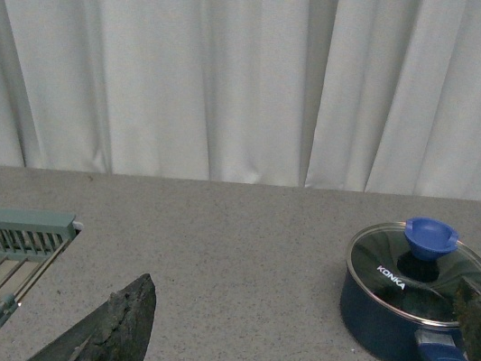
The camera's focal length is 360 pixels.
- If this photo were rotated 180 degrees, which side would the pot at pixel x=409, y=266 be on, left or right?
- Left.
- If an object sitting exactly at the photo's centre swapped places with the lid at pixel x=417, y=288, which way would that object move, left or right?
- Right.
- The pot at pixel x=409, y=266 would fall on which page of a book spread, right or left, if the image is printed mirrored?
- Left.
